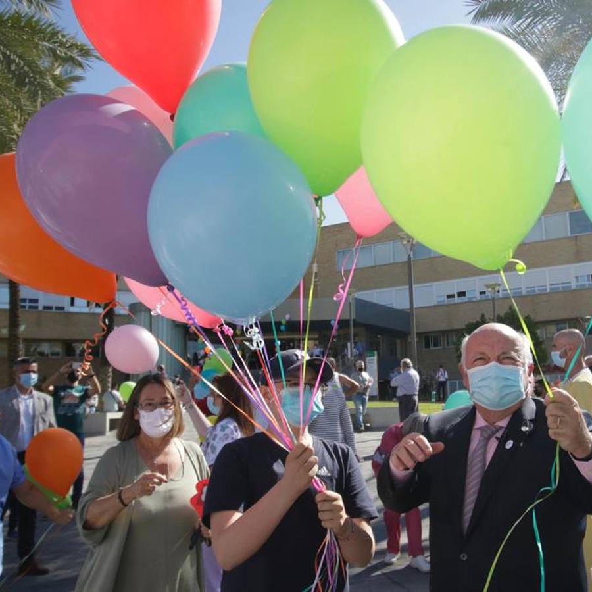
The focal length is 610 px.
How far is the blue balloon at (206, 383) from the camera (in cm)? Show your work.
Edges: (209, 370), (199, 399)
Physical size ≈ 32.9 cm
Apparent size = √((209 − 199)² + (399 − 370)²) = 31 px
Distance = focal length × physical size / apparent size = 610 × 32.9 / 31 = 647.4 cm
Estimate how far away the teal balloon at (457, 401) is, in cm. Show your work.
Edges: (442, 408), (471, 401)
Physical size ≈ 26.7 cm
Apparent size = √((471 − 442)² + (408 − 401)²) = 30 px
Distance = focal length × physical size / apparent size = 610 × 26.7 / 30 = 542.9 cm
